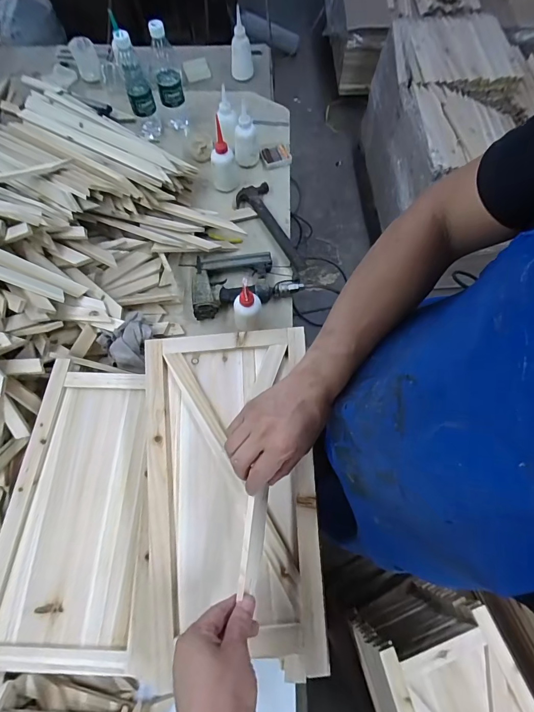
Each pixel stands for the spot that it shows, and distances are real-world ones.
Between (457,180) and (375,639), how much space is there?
2.492ft

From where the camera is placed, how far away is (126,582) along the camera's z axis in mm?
530

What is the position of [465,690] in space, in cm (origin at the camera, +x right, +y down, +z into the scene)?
(32.8, 55.2, 58.3)

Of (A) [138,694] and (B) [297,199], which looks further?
(B) [297,199]

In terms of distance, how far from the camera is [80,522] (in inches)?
21.66

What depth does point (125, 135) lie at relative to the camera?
870 millimetres

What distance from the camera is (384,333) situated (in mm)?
407

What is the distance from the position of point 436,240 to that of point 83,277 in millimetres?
667

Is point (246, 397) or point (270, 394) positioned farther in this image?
point (246, 397)

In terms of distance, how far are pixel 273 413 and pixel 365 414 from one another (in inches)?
3.87

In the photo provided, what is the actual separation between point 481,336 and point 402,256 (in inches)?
5.92

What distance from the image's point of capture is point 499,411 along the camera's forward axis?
0.23 metres

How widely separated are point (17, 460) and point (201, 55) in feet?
3.99

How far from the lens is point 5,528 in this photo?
0.54 meters

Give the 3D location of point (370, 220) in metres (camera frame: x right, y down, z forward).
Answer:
(0.529, -0.691, 1.808)

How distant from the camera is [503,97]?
129.4 cm

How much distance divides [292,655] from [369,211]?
70.85 inches

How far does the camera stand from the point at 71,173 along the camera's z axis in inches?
29.83

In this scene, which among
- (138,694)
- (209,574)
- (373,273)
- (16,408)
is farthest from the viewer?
(16,408)

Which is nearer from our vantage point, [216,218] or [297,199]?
[216,218]

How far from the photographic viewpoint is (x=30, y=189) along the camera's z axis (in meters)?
0.77

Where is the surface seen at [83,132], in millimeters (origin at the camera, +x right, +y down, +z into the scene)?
(-433, -527, 833)

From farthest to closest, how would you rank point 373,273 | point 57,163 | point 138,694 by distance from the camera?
point 57,163
point 138,694
point 373,273
